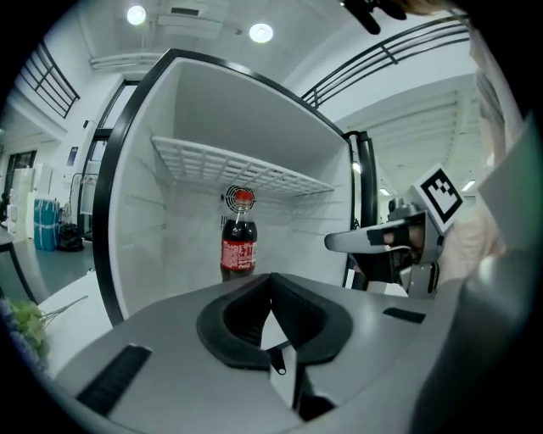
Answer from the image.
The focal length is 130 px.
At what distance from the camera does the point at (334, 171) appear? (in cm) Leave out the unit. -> 29.2
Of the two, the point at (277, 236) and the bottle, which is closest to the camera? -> bottle
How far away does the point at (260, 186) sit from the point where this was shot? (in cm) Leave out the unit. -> 31.8
